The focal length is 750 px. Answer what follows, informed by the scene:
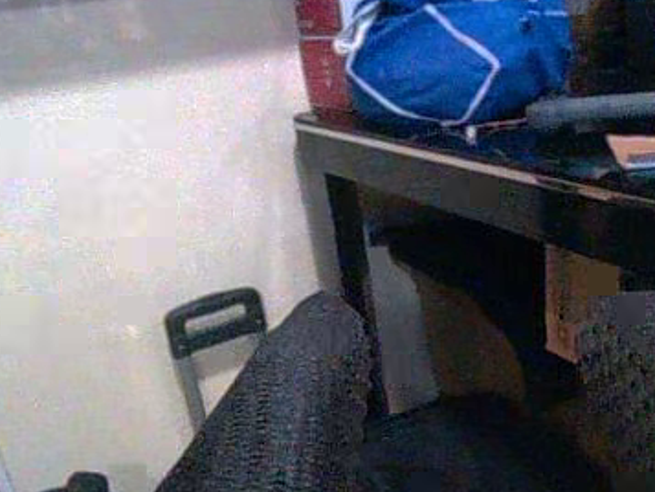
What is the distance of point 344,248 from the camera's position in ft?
3.636

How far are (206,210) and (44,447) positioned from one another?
15.16 inches

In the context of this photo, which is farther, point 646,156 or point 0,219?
point 0,219

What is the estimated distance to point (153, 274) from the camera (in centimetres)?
105.8

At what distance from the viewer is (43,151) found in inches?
38.42

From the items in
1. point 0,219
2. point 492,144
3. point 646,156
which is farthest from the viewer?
point 0,219

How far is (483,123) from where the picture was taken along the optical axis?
795mm

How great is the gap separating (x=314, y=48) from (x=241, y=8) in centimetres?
11.0

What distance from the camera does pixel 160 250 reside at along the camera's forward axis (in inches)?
41.54

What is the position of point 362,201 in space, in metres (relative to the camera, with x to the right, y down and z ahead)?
(0.053, -0.066, 1.106)

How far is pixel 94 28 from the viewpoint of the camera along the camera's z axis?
0.973m

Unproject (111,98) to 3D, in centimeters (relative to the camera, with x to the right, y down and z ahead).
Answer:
(-27.2, -18.8, 99.4)

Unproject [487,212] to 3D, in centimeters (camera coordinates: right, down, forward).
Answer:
(15.2, -3.3, 70.2)

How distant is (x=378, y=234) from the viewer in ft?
3.762

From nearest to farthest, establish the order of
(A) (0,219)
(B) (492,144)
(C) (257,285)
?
(B) (492,144) < (A) (0,219) < (C) (257,285)

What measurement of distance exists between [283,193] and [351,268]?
0.490 ft

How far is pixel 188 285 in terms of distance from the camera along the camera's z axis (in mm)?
1079

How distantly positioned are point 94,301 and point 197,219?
173 mm

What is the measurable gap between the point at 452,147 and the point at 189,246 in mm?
464

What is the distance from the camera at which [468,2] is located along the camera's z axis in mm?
834

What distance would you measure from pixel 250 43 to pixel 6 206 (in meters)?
0.377

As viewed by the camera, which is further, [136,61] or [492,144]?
[136,61]
